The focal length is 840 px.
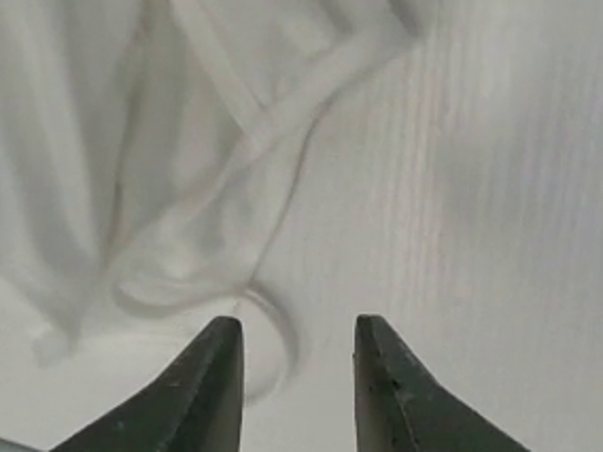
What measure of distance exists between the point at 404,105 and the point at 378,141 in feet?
0.043

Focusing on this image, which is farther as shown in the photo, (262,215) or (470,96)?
(262,215)

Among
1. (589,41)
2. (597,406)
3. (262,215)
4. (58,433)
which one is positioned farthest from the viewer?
(58,433)

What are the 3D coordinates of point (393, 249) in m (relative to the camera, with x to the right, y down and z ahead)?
(0.028, 0.007, 0.252)

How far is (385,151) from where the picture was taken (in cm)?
24.6

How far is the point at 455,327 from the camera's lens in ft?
0.823

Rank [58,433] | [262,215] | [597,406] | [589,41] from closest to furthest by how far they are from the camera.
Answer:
[589,41] < [597,406] < [262,215] < [58,433]

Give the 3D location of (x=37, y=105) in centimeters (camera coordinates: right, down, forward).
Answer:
(-6.8, -3.1, 21.5)

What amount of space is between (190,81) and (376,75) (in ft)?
0.196

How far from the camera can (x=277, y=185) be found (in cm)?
25.8

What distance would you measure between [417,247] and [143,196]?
9.1 cm

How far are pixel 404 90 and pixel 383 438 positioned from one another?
0.510 ft

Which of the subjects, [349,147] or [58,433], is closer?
[349,147]

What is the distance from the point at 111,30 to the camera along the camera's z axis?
233mm

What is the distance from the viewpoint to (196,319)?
0.915ft

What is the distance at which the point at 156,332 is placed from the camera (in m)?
0.287

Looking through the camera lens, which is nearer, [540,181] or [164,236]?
[540,181]

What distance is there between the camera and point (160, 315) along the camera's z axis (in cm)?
28.4

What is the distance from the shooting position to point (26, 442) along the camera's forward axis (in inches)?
12.51

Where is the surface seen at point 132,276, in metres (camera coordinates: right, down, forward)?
(-0.057, 0.017, 0.285)

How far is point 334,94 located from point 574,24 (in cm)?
6.8

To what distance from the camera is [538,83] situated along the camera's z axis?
22.7 cm

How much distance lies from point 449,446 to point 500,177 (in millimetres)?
158
